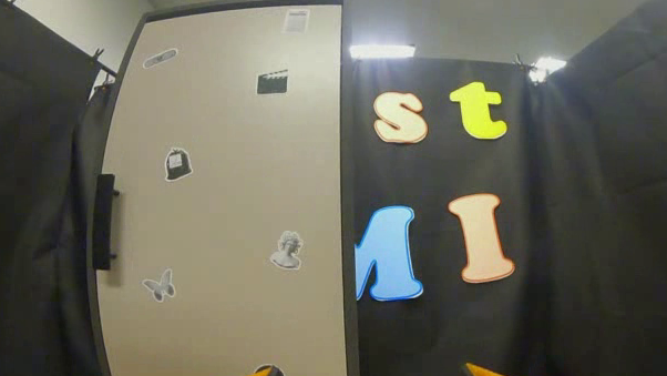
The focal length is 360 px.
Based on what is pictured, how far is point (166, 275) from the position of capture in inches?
16.74

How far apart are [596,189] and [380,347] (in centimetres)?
78.7

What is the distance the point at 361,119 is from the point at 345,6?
2.395 feet

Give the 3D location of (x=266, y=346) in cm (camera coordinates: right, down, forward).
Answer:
(-9.0, 22.5, 40.3)

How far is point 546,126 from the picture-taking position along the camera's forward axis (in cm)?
86.5

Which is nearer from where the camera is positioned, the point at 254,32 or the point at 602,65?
the point at 254,32

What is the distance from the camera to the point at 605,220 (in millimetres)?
604

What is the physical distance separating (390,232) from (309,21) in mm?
746

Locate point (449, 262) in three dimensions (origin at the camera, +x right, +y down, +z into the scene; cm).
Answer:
(35.5, 25.8, 102.3)

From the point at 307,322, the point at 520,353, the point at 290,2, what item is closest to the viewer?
the point at 307,322

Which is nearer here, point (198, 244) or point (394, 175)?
point (198, 244)

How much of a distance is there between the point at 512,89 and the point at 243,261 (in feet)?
3.530

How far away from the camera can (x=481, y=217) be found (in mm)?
1019

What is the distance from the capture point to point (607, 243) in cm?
58.5

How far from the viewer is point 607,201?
60.7 centimetres

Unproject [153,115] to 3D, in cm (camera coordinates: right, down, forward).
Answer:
(-27.4, -12.7, 47.9)

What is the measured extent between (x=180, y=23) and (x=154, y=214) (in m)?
0.378

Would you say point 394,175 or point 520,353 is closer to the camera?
point 520,353

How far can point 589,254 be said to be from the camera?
628 mm

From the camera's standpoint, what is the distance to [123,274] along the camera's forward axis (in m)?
0.425

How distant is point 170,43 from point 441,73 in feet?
3.471

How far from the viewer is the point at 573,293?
2.126 ft

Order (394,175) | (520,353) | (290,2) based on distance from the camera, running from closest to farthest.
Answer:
(290,2) → (520,353) → (394,175)
